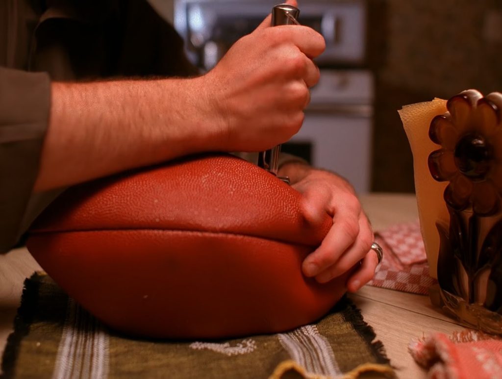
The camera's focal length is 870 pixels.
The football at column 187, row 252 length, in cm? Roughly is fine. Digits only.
26
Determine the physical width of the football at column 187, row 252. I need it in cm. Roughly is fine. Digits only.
15
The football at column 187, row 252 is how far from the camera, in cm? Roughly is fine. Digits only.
68
